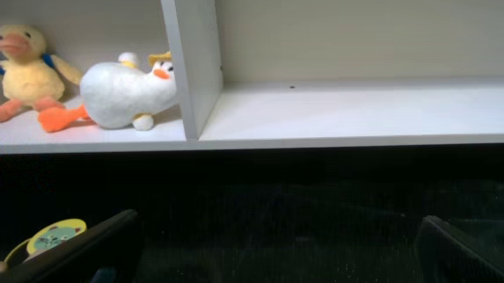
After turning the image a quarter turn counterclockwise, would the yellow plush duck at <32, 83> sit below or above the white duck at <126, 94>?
Below
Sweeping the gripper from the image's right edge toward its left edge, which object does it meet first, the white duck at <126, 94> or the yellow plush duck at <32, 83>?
The white duck
